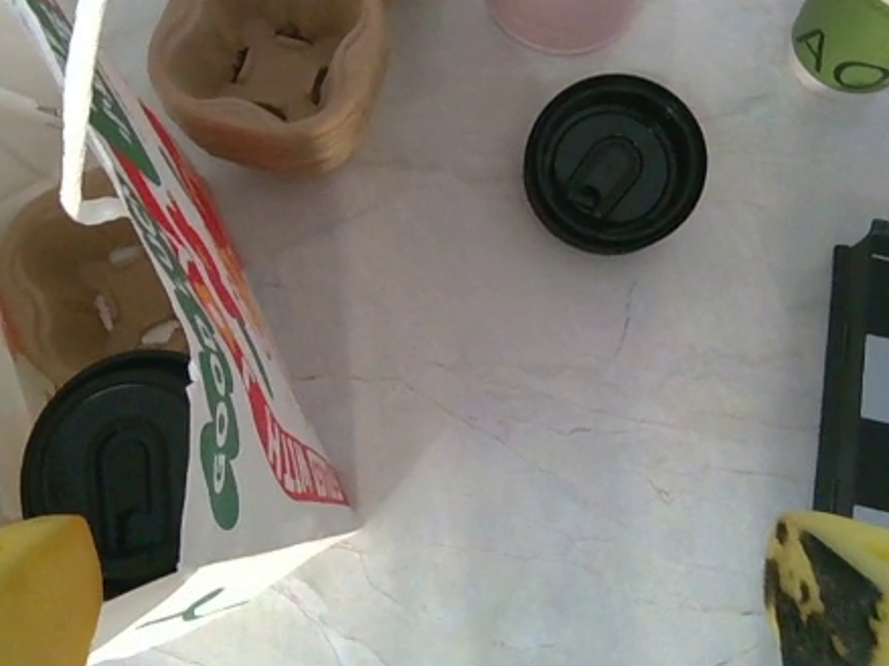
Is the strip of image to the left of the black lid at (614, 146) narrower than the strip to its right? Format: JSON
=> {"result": "no"}
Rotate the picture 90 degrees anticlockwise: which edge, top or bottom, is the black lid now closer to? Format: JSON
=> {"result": "top"}
